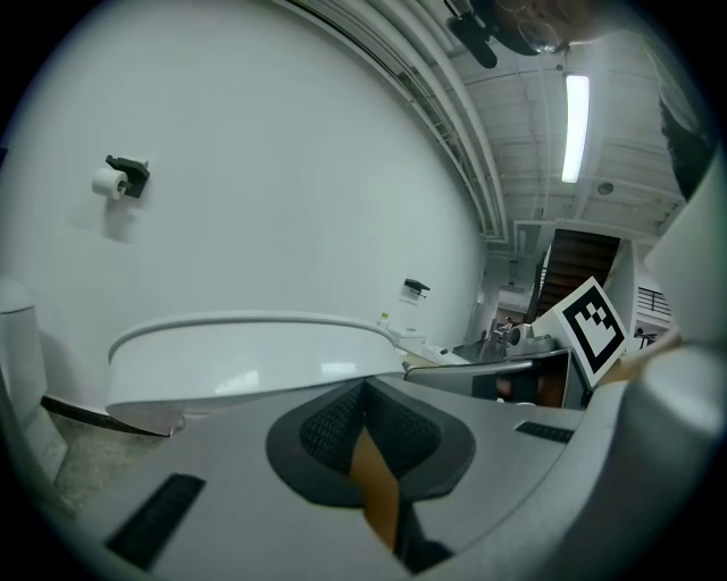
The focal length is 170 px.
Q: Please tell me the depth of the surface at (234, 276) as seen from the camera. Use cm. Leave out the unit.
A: 58.4
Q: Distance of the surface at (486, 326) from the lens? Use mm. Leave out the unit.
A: 3723
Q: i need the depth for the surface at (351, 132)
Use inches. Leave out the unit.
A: 30.6
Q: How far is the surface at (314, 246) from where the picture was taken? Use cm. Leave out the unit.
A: 79.0
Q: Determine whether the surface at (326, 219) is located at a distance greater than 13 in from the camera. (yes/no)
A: Yes
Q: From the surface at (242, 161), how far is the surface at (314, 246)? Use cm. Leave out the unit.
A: 48.3
